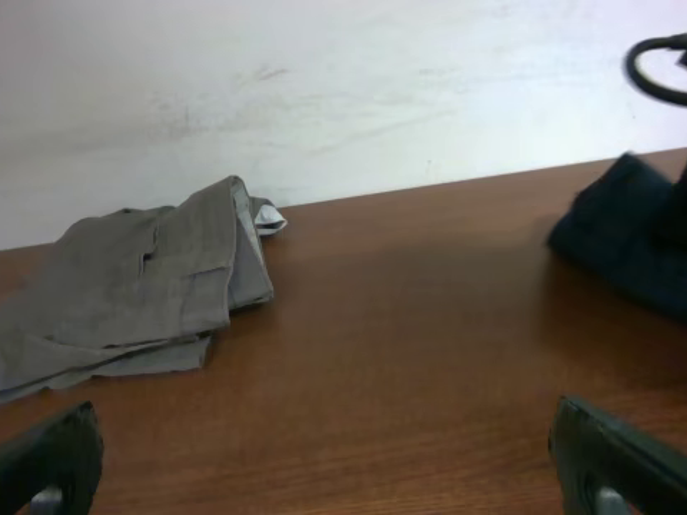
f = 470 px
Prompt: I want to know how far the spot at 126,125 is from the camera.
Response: about 563 millimeters

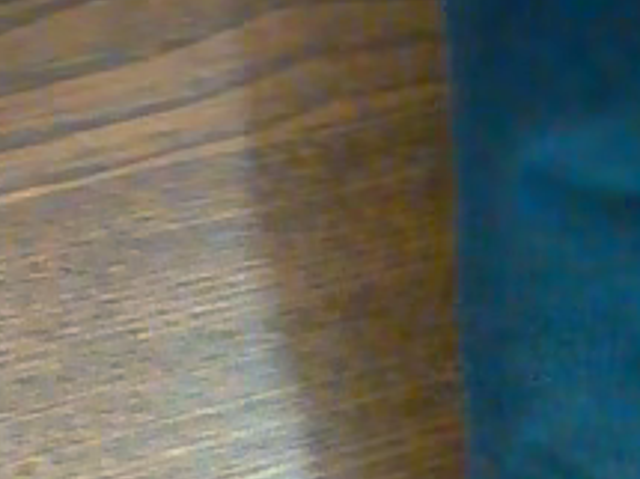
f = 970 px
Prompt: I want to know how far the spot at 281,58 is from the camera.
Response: about 134 millimeters

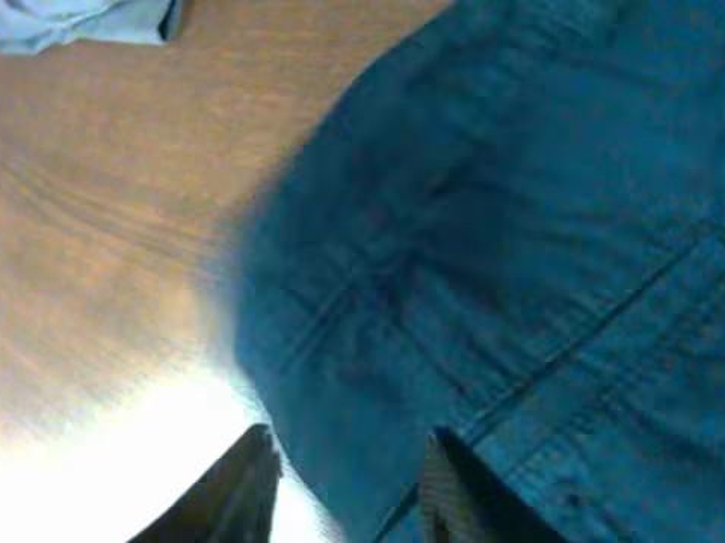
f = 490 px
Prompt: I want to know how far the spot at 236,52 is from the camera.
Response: about 246 millimeters

